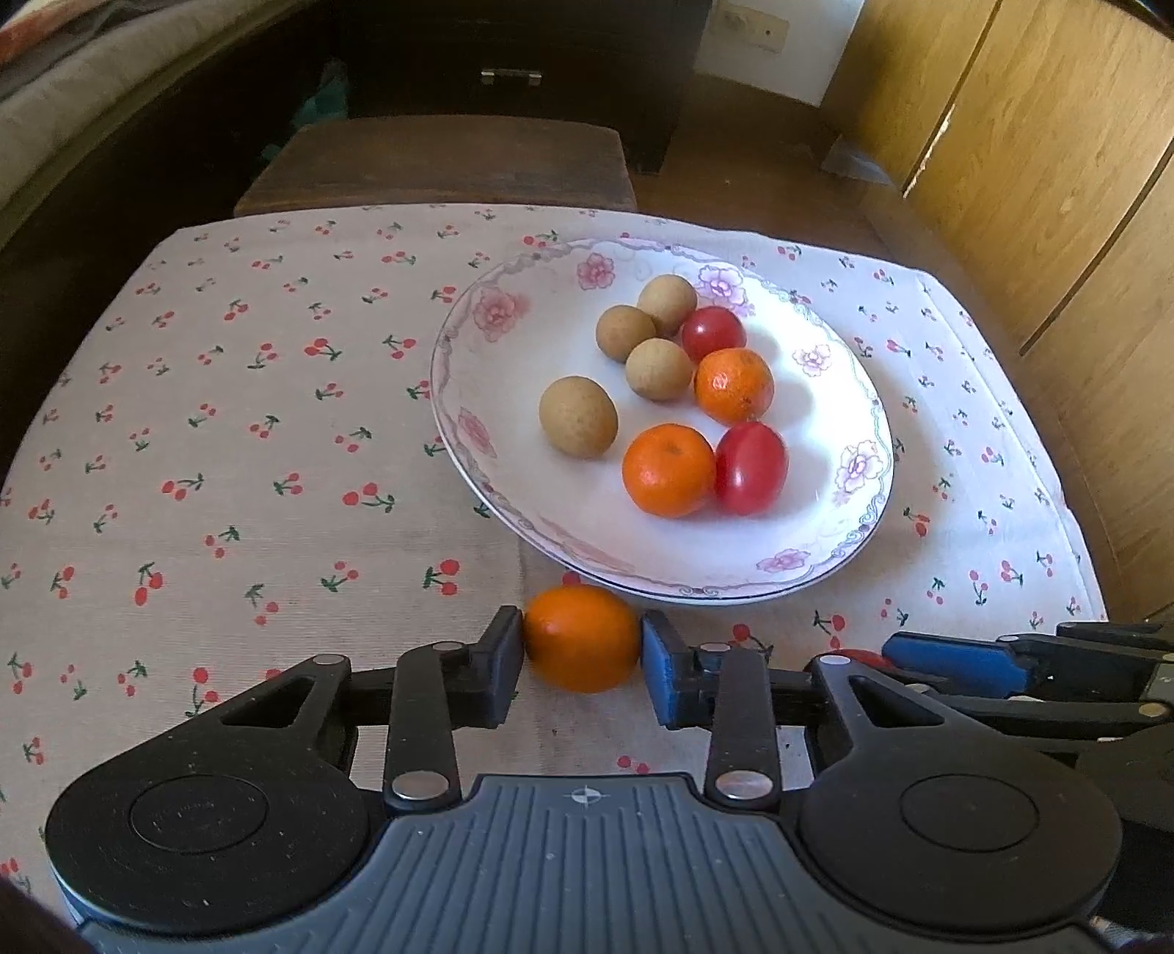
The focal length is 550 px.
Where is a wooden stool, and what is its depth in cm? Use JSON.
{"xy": [503, 160], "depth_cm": 33.5}
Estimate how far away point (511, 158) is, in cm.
33.8
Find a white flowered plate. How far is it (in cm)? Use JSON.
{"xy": [519, 329], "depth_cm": 22.8}
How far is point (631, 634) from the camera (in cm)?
14.1
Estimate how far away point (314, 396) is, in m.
0.210
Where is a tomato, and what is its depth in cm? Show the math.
Pixel: (752, 455)
Edges: (751, 514), (753, 421)
Apparent size = √((753 − 751)² + (514 − 421)²) = 93 px
Real size ≈ 3.4 cm
Depth = focal length × real size ÷ apparent size = 550 × 3.4 ÷ 93 = 20.1 cm
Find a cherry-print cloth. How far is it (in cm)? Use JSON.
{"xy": [234, 492], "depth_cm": 17.9}
